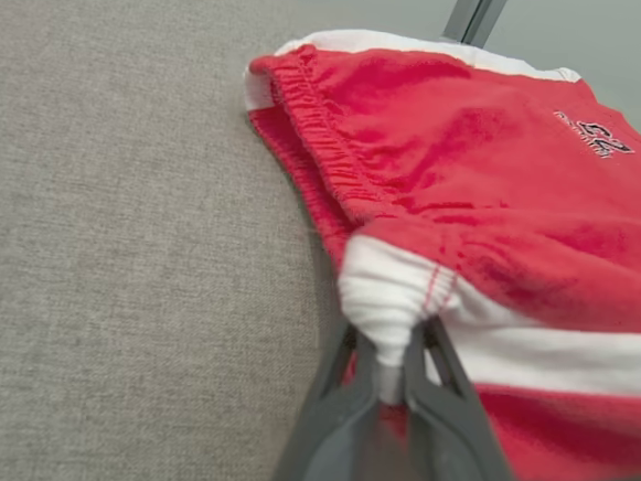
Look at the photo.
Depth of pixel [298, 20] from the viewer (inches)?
About 14 inches.
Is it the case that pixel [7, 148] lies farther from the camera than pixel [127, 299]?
Yes.
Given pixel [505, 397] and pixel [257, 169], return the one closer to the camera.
Pixel [505, 397].
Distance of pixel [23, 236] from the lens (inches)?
About 7 inches.
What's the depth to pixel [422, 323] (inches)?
About 4 inches.
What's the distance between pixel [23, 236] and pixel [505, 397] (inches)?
About 6 inches.
